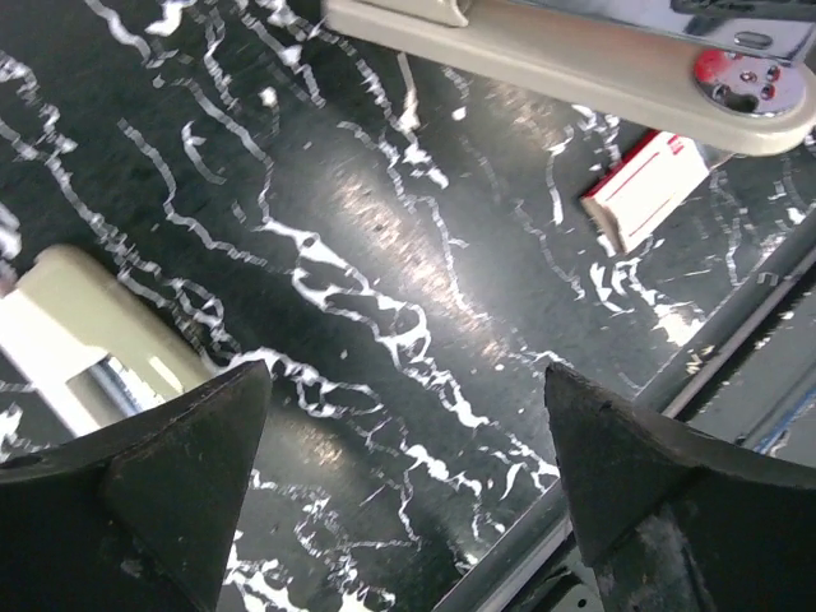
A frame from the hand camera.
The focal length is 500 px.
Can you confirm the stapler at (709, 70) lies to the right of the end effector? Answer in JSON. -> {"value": true}
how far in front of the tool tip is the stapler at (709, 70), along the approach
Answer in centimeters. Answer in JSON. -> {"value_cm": 5.6}
